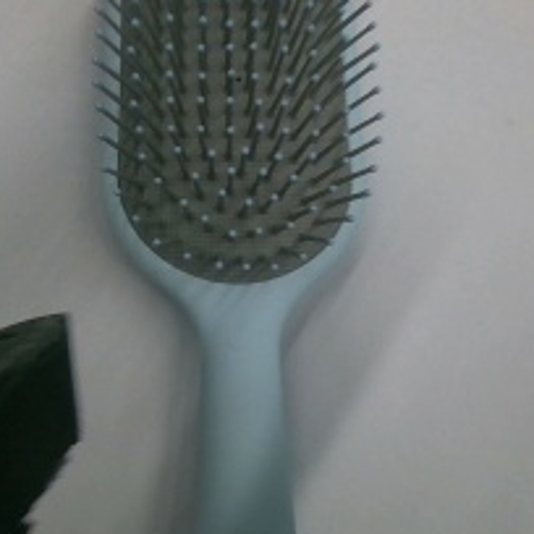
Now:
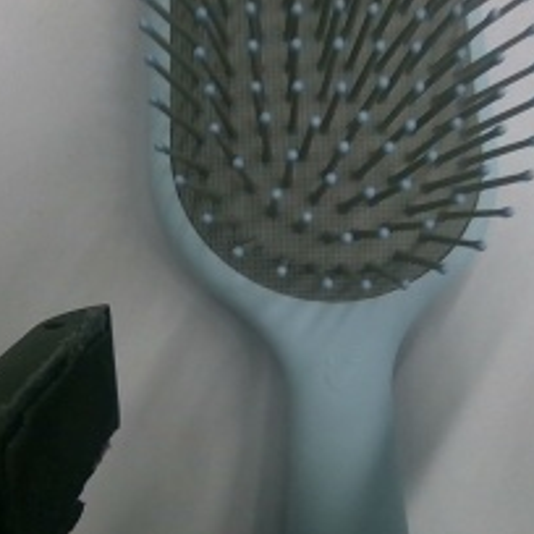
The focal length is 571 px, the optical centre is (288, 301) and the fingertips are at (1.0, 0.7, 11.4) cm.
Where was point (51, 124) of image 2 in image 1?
[28, 149]
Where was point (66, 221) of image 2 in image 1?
[39, 223]
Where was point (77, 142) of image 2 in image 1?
[48, 163]
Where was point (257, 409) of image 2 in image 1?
[182, 374]
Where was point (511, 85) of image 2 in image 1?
[362, 104]
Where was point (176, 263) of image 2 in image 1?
[121, 255]
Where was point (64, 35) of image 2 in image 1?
[41, 82]
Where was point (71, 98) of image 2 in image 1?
[45, 130]
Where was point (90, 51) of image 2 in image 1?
[61, 94]
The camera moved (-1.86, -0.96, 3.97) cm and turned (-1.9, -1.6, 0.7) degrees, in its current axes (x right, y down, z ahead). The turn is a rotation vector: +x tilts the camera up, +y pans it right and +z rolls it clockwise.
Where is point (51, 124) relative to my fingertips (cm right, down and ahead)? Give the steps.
Match in image 1: (28, 149)
Lens distortion: small, but the parallax is too slight for a reliable depth
Estimated depth ≈ 12.8 cm
Right of the camera = (x − centre x) × depth / focal length = (51 − 288) × 12.8 / 571 = -5.3 cm
Down from the camera = (y − centre y) × depth / focal length = (124 − 301) × 12.8 / 571 = -4.0 cm
Offset = (right, down, depth) − fingertips = (-5.3, -4.0, 12.8) − (1.0, 0.7, 11.4) = (-6.3, -4.7, 1.4) cm
Is that point where the fingertips would close? no
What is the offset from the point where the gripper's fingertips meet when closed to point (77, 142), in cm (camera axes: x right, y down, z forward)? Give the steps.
Match in image 1: (48, 163)
Lens distortion: small
Corrected for the turn = (48, 163) rotated by (1.9, 1.6, -0.7) degrees = (63, 147)
Shift in x = 63 − 77 = -14 px
Pixels from centre = 63 − 288 = -225 px
Depth = (focal length × move right − pixels from centre × move ahead) / shift = (571 × (-1.86) − (-225) × 3.97) / (-14) = (-1062.06 − (-893.25)) / (-14) = -168.81 / (-14) = 12.1 cm
Right of the camera = (x − centre x) × depth / focal length = (77 − 288) × 12.1 / 571 = -4.5 cm
Down from the camera = (y − centre y) × depth / focal length = (142 − 301) × 12.1 / 571 = -3.4 cm
Offset = (right, down, depth) − fingertips = (-4.5, -3.4, 12.1) − (1.0, 0.7, 11.4) = (-5.5, -4.1, 0.7) cm
Is that point where the fingertips would close? no
